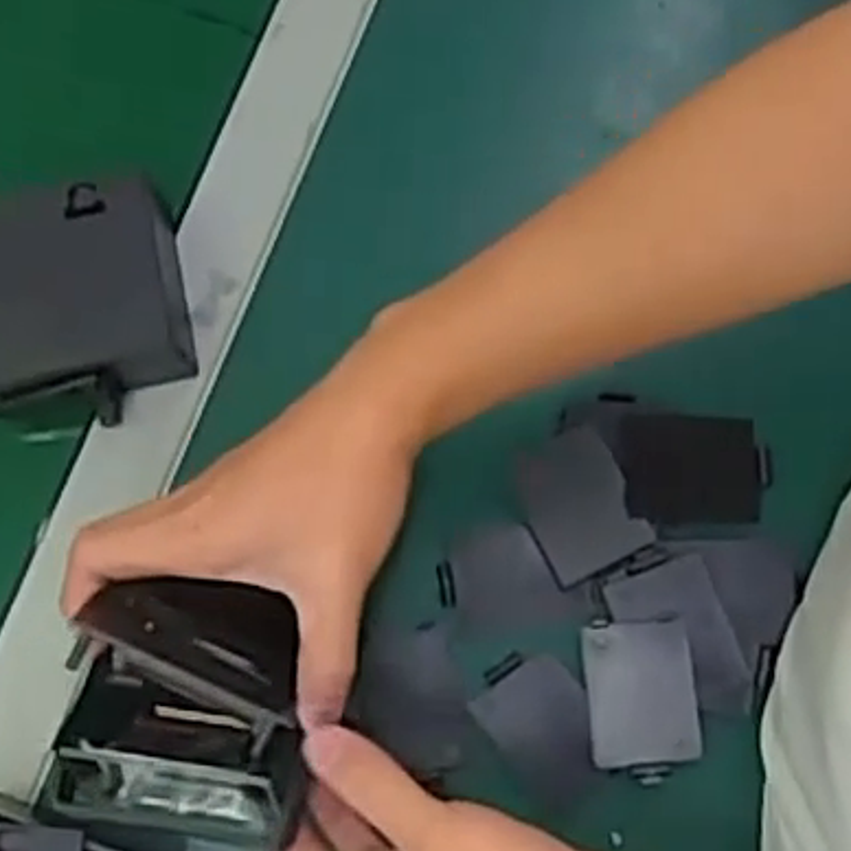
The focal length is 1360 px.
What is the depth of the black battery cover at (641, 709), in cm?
57.5
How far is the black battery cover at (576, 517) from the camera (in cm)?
58.6
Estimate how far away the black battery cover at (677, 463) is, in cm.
58.8
